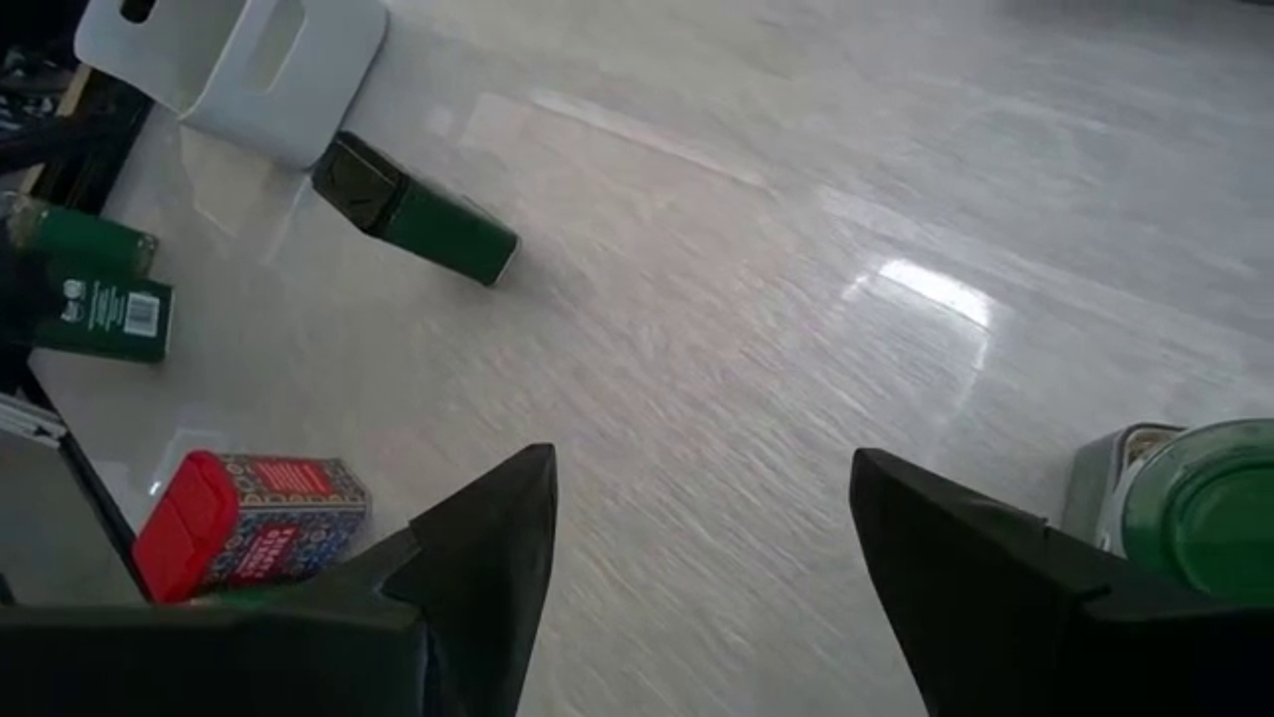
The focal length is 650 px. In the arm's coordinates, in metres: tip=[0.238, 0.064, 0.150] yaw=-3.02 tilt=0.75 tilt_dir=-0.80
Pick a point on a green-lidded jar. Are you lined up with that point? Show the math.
Green-lidded jar: pixel (1187, 520)
Where the gripper would land if lowered straight down: (876, 488)
Error right in the picture ≈ 0.072 m
Error up in the picture ≈ -0.009 m
Picture right, in the arm's axes = (cos(yaw), sin(yaw)) = (cos(-3.02), sin(-3.02)) = (-0.993, -0.121)
Picture up, in the arm's axes = (-sin(yaw), cos(yaw)) = (0.121, -0.993)
Move = error right × picture right + error up × picture up = 0.072 × (-0.993, -0.121) + (-0.009) × (0.121, -0.993) = (-0.073, 0.000) m
Target = tip + move = (0.238, 0.064) + (-0.073, 0.000) = (0.165, 0.064) m
Distance to move = √((-0.073)² + 0.000²) = 0.073 m
Lined up (within 0.02 m)? 0.073 ≥ 0.02, so no
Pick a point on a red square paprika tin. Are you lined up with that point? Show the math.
Red square paprika tin: pixel (259, 516)
Where the gripper would land if lowered straight down: (876, 488)
Error right in the picture ≈ -0.258 m
Error up in the picture ≈ -0.013 m
Picture right, in the arm's axes = (cos(yaw), sin(yaw)) = (cos(-3.02), sin(-3.02)) = (-0.993, -0.121)
Picture up, in the arm's axes = (-sin(yaw), cos(yaw)) = (0.121, -0.993)
Move = error right × picture right + error up × picture up = -0.258 × (-0.993, -0.121) + (-0.013) × (0.121, -0.993) = (0.255, 0.044) m
Target = tip + move = (0.238, 0.064) + (0.255, 0.044) = (0.493, 0.108) m
Distance to move = √(0.255² + 0.044²) = 0.259 m
Lined up (within 0.02 m)? 0.259 ≥ 0.02, so no
